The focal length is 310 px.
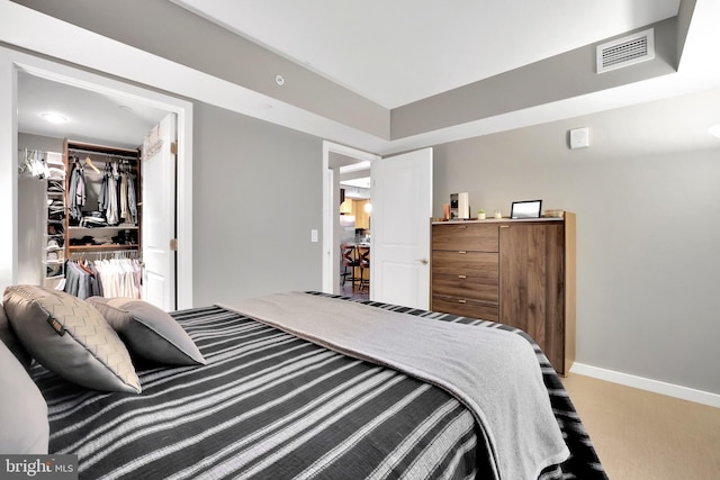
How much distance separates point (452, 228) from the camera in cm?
312

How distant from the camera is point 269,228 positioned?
9.76 feet

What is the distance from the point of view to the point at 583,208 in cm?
273

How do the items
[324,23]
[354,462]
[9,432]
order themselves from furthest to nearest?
[324,23]
[354,462]
[9,432]

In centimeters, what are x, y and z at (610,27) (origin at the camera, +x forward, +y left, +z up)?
(211, -168, 142)

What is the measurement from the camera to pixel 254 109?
2.68 m

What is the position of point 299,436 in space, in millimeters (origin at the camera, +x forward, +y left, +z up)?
(661, 126, -414)

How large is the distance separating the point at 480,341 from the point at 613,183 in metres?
2.29

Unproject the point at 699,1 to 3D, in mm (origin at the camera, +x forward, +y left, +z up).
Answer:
(1440, -1553, 1092)

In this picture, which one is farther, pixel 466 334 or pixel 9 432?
pixel 466 334

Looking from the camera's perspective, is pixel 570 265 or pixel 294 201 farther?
pixel 294 201

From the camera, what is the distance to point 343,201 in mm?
8898

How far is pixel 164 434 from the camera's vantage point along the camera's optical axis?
654 millimetres

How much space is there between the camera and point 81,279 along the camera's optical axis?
3.42m

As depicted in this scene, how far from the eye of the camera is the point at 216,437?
0.65 metres

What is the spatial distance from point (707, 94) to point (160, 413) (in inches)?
142

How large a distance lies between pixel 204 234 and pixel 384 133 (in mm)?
2107

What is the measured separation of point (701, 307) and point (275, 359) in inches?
117

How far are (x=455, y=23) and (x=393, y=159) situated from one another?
5.75 ft

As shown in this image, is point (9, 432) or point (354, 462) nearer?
point (9, 432)

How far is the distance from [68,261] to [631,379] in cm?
564

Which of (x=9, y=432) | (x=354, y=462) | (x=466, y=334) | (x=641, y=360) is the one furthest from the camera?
(x=641, y=360)

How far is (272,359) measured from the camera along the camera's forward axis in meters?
1.06
